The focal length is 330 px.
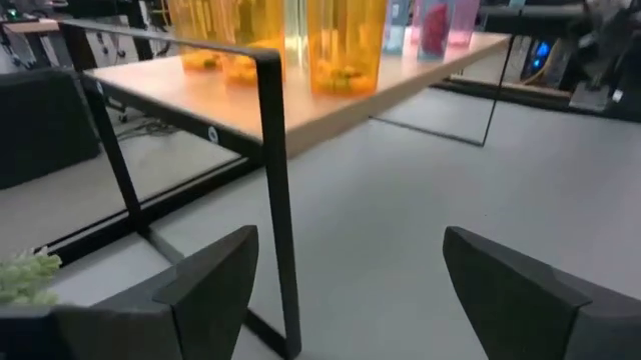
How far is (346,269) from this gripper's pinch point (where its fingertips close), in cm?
17.3

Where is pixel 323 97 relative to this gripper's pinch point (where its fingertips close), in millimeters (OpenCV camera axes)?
(-10, -66, 69)

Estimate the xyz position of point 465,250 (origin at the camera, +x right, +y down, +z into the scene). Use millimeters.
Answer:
(41, 19, 93)

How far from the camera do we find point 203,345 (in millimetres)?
69

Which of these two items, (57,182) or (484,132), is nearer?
(484,132)

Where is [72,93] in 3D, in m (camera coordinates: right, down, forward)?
(-1.596, -0.570, 2.042)

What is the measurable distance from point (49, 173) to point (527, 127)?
2.60m

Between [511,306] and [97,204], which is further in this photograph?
[97,204]

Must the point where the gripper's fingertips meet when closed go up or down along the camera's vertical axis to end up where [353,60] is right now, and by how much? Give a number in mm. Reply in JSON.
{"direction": "up", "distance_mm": 86}

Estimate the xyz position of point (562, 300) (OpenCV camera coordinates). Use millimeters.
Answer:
(45, 22, 60)

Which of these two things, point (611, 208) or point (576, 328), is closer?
point (576, 328)

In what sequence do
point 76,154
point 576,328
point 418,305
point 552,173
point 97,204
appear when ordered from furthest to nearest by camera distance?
point 76,154, point 97,204, point 552,173, point 418,305, point 576,328

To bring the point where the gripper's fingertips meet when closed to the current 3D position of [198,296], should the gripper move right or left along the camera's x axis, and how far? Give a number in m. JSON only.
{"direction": "left", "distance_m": 0.036}

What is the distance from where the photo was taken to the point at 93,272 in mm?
269

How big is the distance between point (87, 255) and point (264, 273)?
160 millimetres

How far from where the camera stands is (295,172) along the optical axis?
0.41 metres

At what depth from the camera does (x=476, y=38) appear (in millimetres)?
382

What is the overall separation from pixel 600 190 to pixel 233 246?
441mm

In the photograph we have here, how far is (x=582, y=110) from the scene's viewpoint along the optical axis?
0.56 m

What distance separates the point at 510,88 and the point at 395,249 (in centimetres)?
54.3

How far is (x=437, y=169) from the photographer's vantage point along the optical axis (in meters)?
0.41

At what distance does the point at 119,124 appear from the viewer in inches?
108.39

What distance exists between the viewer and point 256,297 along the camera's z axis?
250 mm

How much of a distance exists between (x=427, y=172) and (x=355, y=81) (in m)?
0.26

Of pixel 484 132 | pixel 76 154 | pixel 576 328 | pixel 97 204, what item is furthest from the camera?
pixel 76 154

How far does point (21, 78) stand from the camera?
6.101 feet

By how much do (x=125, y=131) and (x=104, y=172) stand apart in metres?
0.69
